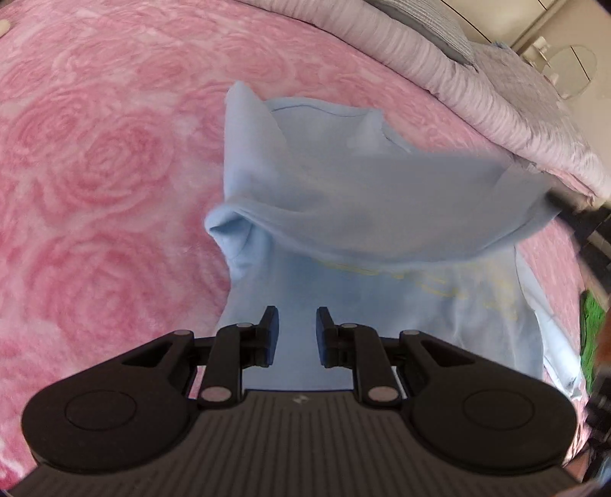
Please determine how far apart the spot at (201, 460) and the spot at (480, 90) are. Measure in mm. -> 779 millimeters.
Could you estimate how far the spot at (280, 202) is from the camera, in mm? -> 217 millimeters.
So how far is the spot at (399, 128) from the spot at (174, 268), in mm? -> 395 millimeters.
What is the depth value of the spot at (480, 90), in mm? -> 511 millimeters.
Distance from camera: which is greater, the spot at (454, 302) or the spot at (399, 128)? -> The spot at (399, 128).
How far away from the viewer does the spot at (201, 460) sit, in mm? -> 40 millimeters.
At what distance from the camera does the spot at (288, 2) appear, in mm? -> 413 millimeters.
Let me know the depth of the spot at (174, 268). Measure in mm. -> 184 millimeters.
